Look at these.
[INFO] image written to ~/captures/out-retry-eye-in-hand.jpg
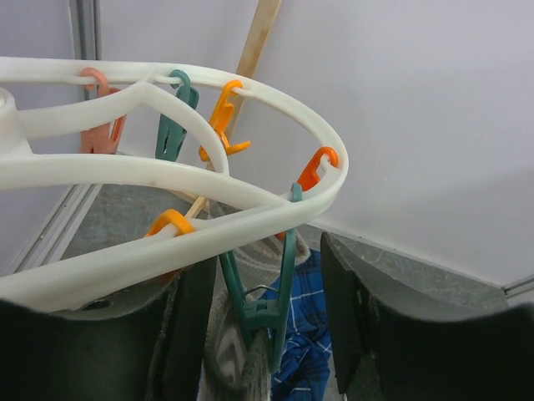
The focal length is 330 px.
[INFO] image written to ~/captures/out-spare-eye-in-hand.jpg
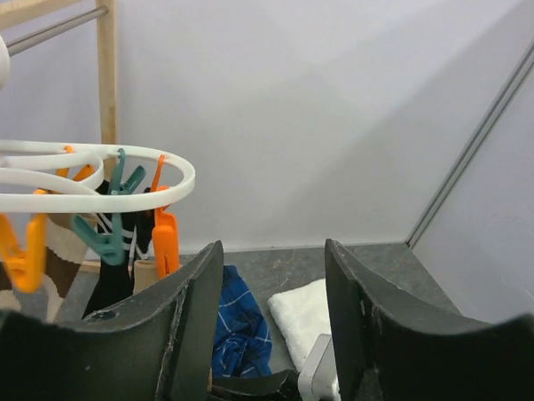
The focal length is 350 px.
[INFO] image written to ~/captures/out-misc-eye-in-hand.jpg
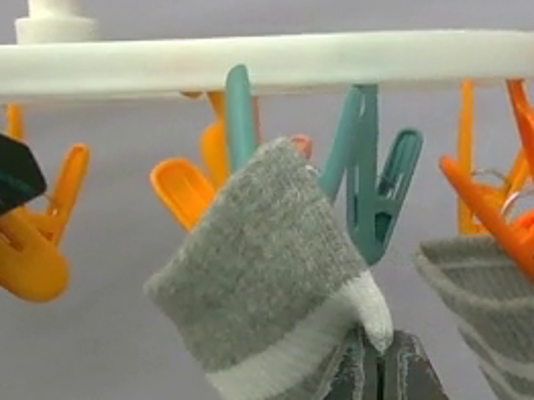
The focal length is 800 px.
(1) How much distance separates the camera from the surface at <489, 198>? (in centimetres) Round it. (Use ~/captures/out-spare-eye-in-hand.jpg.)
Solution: 94 centimeters
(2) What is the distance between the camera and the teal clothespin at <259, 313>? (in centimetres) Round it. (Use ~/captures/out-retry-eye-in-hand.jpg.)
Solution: 13 centimeters
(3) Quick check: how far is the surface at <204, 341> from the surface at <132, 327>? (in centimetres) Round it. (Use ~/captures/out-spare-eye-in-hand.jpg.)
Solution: 5 centimeters
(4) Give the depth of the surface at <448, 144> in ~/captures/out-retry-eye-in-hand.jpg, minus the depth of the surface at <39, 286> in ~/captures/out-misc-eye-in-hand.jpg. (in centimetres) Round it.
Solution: 39 centimeters
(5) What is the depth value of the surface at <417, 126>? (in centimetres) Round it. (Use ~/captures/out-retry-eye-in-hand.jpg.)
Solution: 59 centimeters
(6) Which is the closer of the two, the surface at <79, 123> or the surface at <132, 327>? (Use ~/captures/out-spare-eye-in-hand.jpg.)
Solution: the surface at <132, 327>
